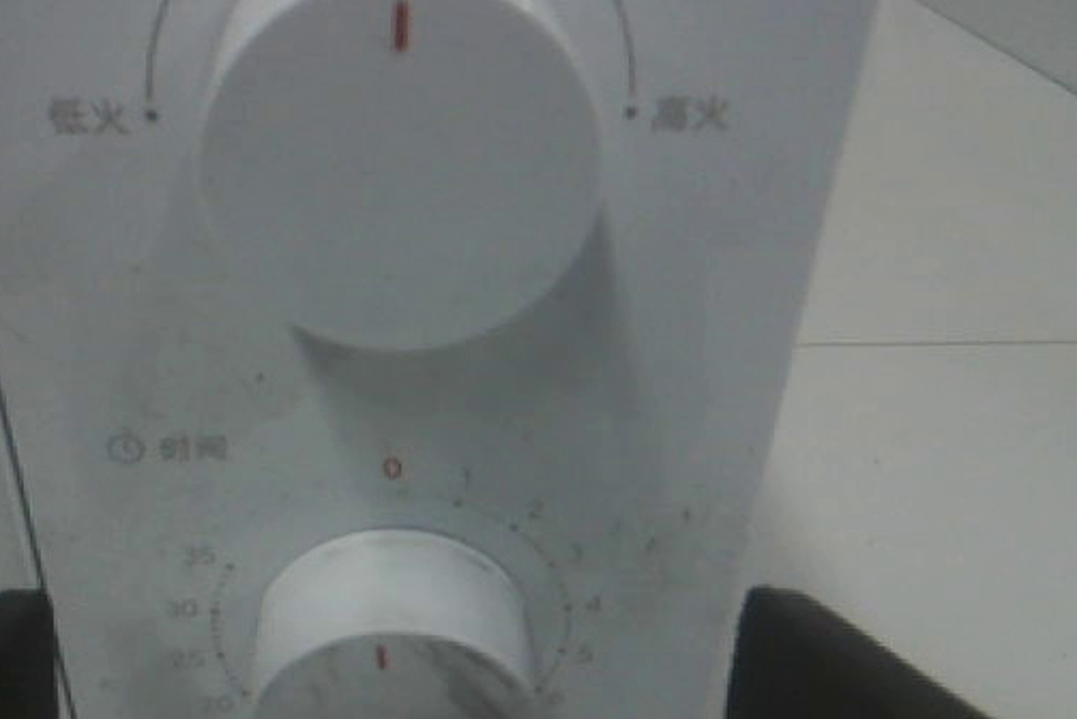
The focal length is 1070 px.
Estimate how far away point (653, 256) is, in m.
0.12
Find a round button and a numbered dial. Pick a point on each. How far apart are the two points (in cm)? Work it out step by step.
Round button: pixel (400, 155), depth ≈ 9.4 cm
Numbered dial: pixel (393, 664), depth ≈ 12.8 cm
Offset in the image plane ≈ 5.3 cm
Depth offset = 12.8 - 9.4 = 3.4 cm
Total distance = √(offset in the image plane² + depth offset²) = √(5.3² + 3.4²) = 6.3 cm
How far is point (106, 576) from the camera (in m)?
0.14
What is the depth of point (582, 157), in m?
0.10
